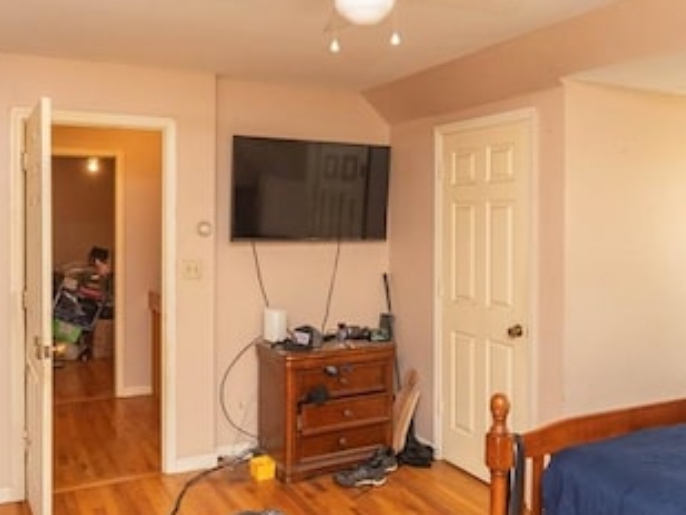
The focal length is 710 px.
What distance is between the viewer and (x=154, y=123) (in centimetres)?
413

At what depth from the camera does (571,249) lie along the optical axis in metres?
3.43

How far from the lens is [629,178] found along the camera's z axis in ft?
11.8

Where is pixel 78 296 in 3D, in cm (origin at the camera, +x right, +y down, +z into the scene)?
(-275, 42, 766)

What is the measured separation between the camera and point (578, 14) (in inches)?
116

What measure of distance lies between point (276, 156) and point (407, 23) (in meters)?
1.47

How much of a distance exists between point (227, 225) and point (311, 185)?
57 cm

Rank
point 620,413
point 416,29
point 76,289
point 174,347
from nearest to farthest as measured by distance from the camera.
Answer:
point 620,413 → point 416,29 → point 174,347 → point 76,289

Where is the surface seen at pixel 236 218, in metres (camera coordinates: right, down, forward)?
(-0.63, -0.23, 4.33)

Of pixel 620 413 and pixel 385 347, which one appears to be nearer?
pixel 620 413

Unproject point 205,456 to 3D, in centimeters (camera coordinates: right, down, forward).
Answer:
(-82, 121, 432)

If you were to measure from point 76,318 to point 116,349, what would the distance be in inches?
66.2

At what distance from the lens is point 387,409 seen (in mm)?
4362

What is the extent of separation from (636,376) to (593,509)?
1.88m

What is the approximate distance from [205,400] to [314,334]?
2.51 feet

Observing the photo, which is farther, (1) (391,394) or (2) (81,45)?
(1) (391,394)

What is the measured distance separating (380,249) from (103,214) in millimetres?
4698

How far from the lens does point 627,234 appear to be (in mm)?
3582

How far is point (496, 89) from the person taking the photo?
3.78 m

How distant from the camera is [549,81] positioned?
3.45 meters

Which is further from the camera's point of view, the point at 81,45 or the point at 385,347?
the point at 385,347

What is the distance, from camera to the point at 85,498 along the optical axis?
3.84 metres

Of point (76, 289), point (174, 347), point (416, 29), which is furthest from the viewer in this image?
point (76, 289)
